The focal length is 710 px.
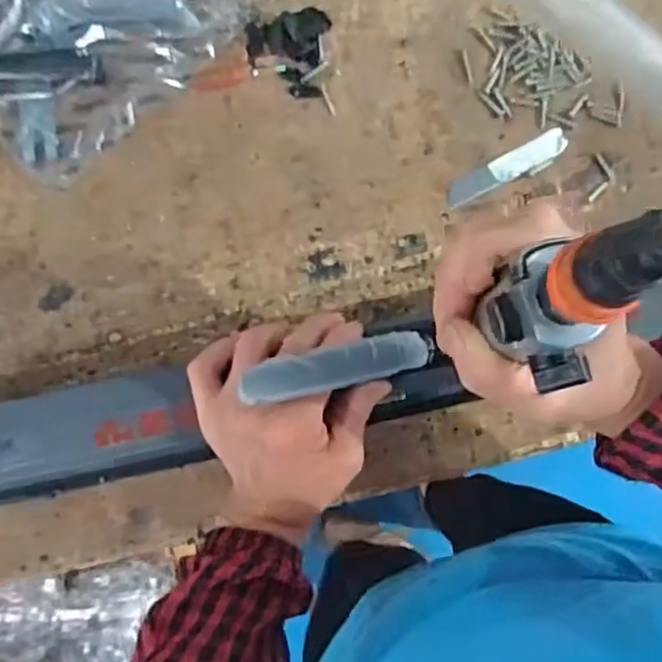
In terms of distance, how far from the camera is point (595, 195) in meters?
0.54

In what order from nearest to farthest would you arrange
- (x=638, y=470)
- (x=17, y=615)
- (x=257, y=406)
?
1. (x=638, y=470)
2. (x=257, y=406)
3. (x=17, y=615)

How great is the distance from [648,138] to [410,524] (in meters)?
0.90

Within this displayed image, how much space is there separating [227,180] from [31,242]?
151mm

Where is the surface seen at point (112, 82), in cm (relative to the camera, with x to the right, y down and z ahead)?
(-15.8, -18.2, 55.3)

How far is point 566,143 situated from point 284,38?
0.23 metres

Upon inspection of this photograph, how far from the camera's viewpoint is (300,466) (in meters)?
0.43

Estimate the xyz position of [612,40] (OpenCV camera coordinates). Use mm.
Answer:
(221, -226, 543)

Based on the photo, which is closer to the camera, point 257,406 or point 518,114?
point 257,406

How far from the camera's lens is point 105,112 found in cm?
55.7

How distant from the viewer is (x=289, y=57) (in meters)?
0.55

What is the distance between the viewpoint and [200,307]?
1.812 feet

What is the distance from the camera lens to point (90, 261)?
1.831ft

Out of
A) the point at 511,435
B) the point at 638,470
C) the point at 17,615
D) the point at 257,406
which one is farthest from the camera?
the point at 17,615

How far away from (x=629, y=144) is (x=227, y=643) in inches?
17.92

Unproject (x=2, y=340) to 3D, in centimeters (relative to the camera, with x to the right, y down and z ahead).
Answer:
(-24.1, 0.8, 55.9)

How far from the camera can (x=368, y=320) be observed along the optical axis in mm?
545

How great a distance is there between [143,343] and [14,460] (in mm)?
120

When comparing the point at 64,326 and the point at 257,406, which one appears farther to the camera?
the point at 64,326

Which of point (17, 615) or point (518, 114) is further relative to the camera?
point (17, 615)

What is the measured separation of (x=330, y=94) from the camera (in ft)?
1.81

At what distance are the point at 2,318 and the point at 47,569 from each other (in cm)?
18.9

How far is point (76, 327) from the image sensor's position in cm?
55.9
